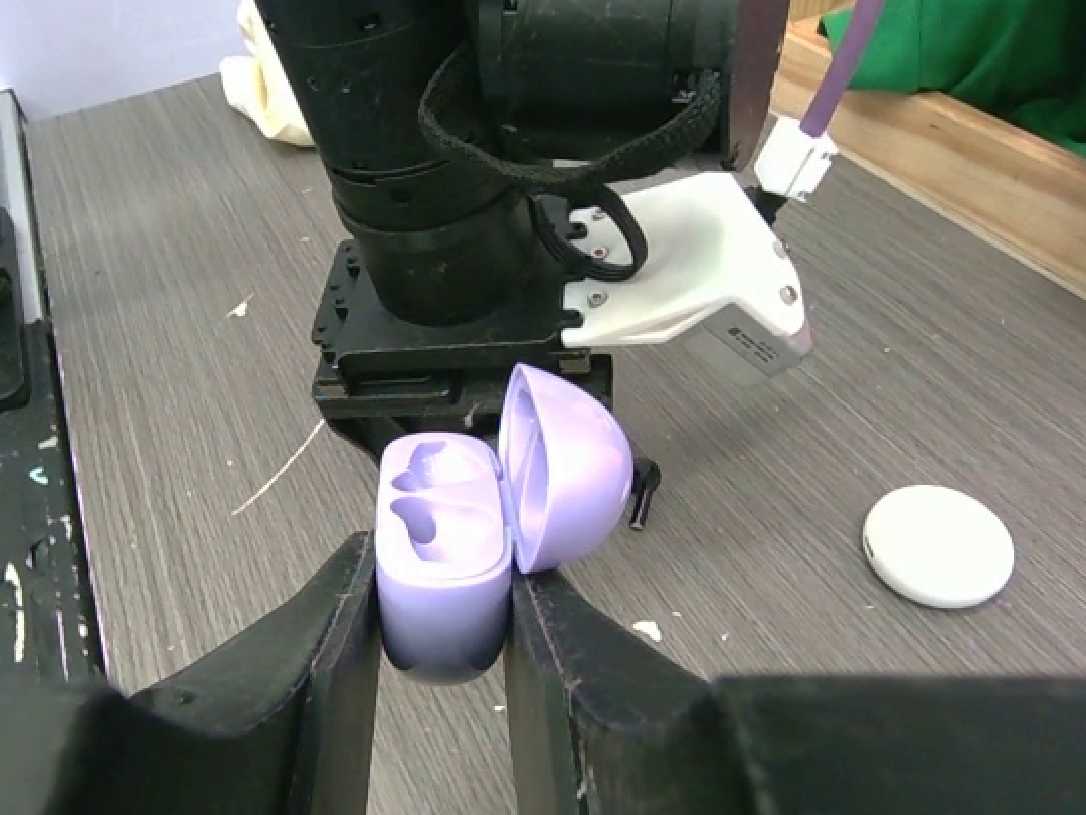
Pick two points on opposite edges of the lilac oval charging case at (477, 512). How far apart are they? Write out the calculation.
Physical size ~ 4.5 cm
Edges: (380, 619), (586, 395)
Size in the image = sqrt((586 - 380)**2 + (619 - 395)**2) = 304 px
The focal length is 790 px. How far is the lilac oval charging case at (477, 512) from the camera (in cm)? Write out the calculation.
Distance from the camera = focal length * physical size / size in the image = 790 * 4.5 / 304 = 11.7 cm
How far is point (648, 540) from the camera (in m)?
0.317
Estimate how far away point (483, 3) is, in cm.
16.0
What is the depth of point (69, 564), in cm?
33.1
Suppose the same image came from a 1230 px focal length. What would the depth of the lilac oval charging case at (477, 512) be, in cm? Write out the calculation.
Distance from the camera = focal length * physical size / size in the image = 1230 * 4.5 / 304 = 18.2 cm
